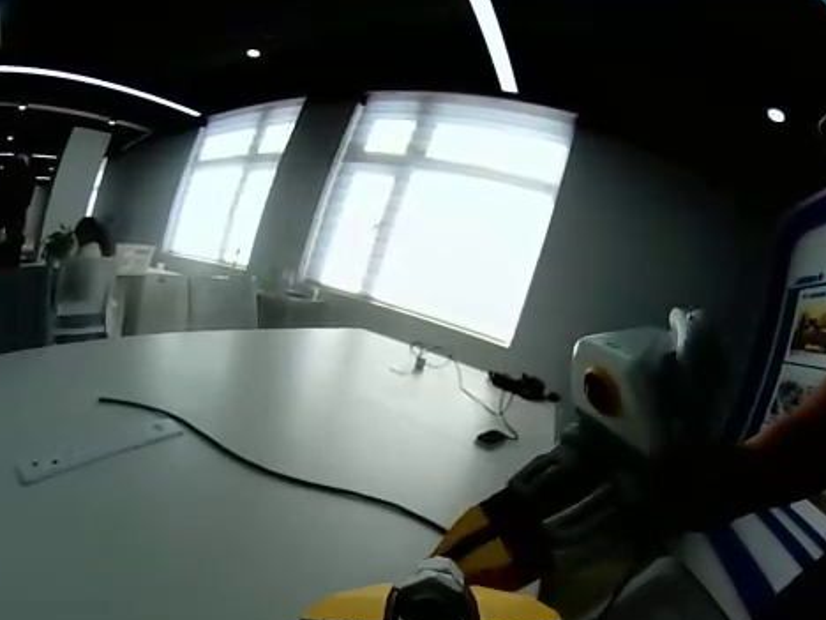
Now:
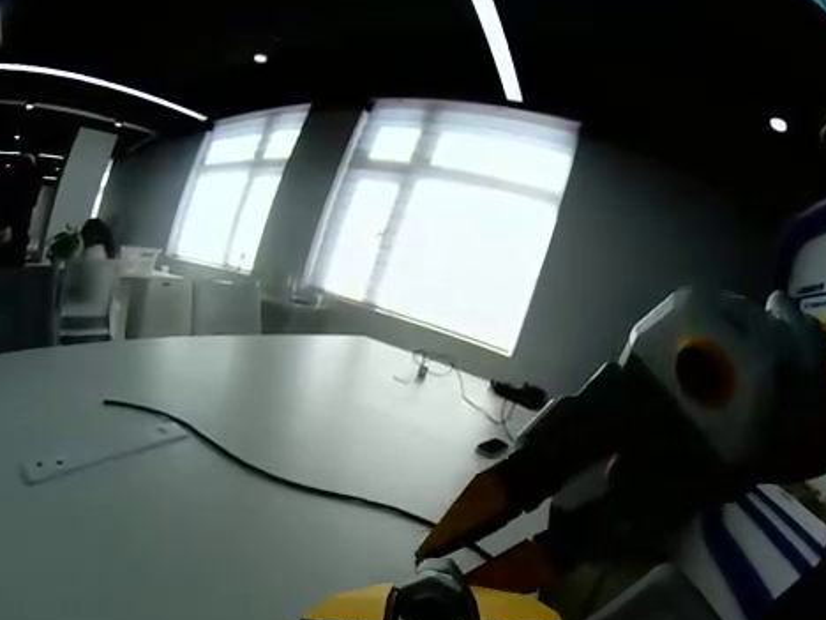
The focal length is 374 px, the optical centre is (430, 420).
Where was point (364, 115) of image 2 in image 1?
[358, 108]
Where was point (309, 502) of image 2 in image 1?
[307, 497]
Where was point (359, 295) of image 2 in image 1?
[355, 288]
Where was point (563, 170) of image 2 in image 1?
[560, 161]
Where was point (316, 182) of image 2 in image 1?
[311, 176]
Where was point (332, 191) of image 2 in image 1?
[327, 184]
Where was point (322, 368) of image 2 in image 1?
[318, 361]
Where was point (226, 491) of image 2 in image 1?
[223, 488]
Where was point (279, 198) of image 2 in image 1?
[274, 192]
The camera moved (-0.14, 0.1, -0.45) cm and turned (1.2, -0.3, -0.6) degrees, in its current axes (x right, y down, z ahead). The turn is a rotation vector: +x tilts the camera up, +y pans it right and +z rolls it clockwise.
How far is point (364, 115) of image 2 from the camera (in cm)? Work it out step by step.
Match in image 1: (358, 108)
Lens distortion: too large to triangulate
Depth ≈ 244.8 cm
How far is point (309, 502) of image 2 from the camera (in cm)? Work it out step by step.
Match in image 1: (307, 497)
Lens distortion: small
With the camera's turn undone = (307, 497) rotated by (-1.2, 0.3, 0.6) degrees = (308, 504)
Shift in y = 504 - 502 = 2 px, too small to triangulate
Depth ≈ 48.5 cm
